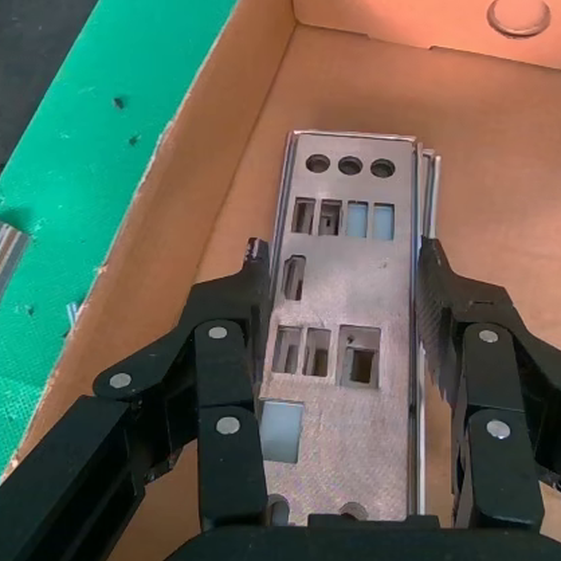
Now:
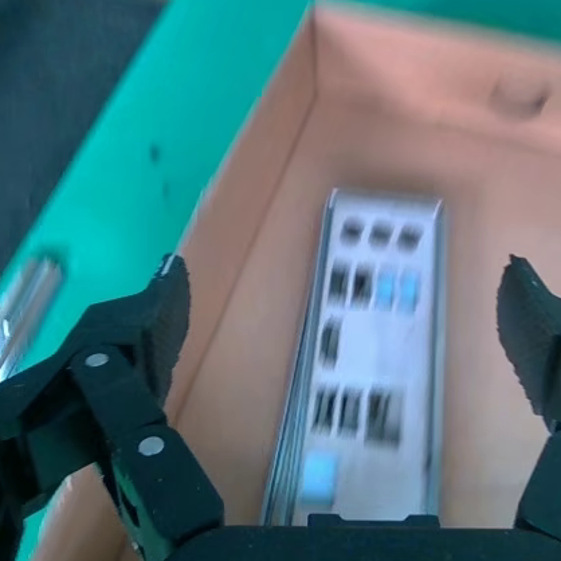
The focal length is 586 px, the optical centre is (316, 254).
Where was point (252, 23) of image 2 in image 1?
out of view
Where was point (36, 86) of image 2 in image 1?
[2, 46]
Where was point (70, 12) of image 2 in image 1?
out of view
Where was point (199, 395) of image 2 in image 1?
hidden
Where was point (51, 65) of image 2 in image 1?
[17, 23]
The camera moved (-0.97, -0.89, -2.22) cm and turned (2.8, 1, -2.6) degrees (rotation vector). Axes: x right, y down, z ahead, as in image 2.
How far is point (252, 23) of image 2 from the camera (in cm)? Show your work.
Match in image 1: out of view, so can't triangulate
Depth by eye ≈ 30.5 cm
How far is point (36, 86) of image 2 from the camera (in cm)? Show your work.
Match in image 1: (2, 46)
Lens distortion: small
Corrected for the turn = (2, 46) rotated by (-2.8, -1, 2.6) degrees = (3, 62)
Parallax in x = 3 − 36 = -33 px
Pixels from centre = 3 − 316 = -313 px
Depth = (focal length × move right − pixels from centre × move ahead) / parallax = (586 × (-0.97) − (-313) × (-2.22)) / (-33) = (-568.42 − 694.86) / (-33) = -1263.28 / (-33) = 38.3 cm
